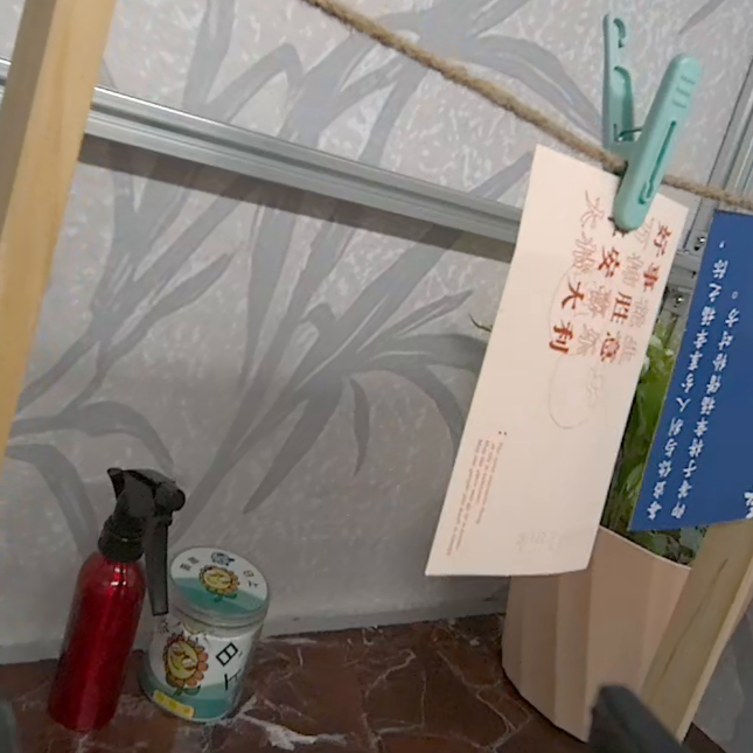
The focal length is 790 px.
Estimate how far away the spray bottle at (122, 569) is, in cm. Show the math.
Physical size ≈ 18.5 cm
Edge pixels: (76, 730), (151, 471)
Size in pixels = √((151 - 76)² + (730 - 471)²) = 270 px
Distance = focal length × physical size / size in pixels = 790 × 18.5 / 270 = 54.1 cm
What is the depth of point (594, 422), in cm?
30.5
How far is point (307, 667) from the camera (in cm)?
66.9
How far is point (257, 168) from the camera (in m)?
0.568
